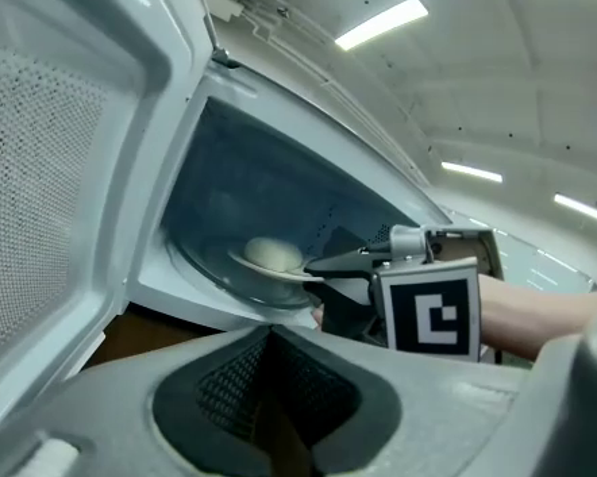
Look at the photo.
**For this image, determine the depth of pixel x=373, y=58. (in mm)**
2693mm

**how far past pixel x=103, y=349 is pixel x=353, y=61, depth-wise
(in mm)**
2530mm

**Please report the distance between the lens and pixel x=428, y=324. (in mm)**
100mm

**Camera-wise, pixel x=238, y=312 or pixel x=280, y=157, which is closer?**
Pixel x=238, y=312

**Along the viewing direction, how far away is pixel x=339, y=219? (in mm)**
419mm

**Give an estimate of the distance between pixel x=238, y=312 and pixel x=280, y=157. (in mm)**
319mm

